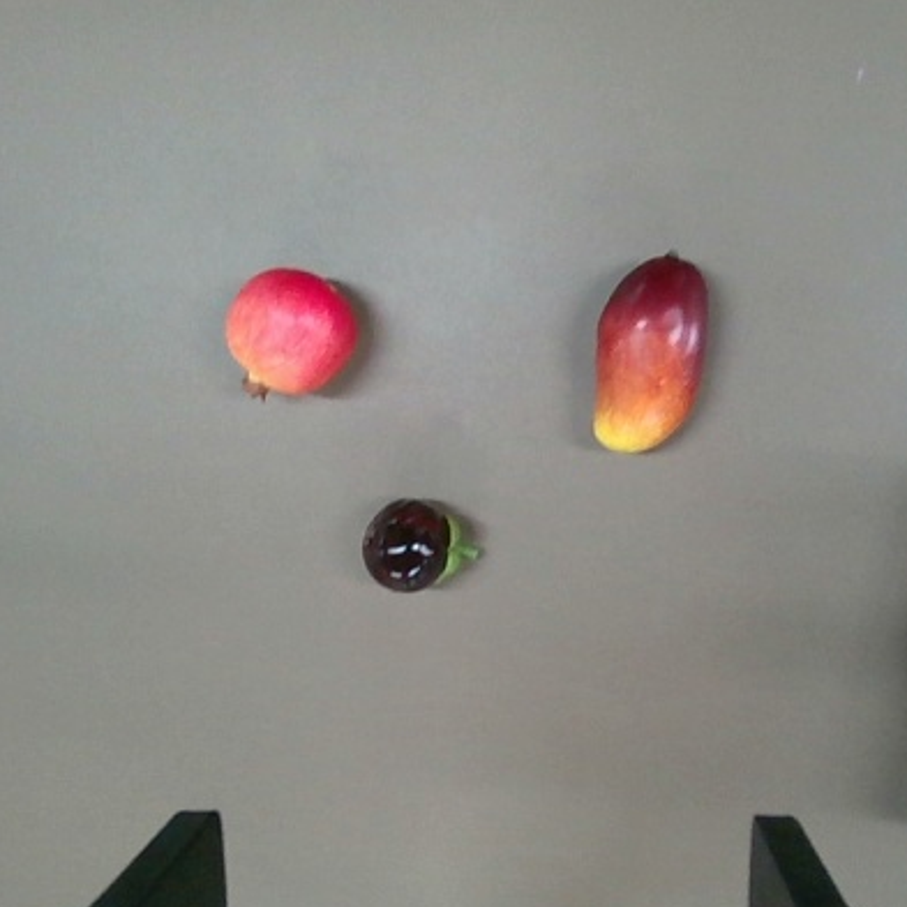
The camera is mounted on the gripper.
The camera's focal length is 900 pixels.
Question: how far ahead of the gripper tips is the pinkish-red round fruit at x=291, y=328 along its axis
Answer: roughly 39.8 cm

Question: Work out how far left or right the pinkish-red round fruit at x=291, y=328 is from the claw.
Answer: 14.4 cm left

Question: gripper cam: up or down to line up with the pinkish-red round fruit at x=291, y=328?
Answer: up

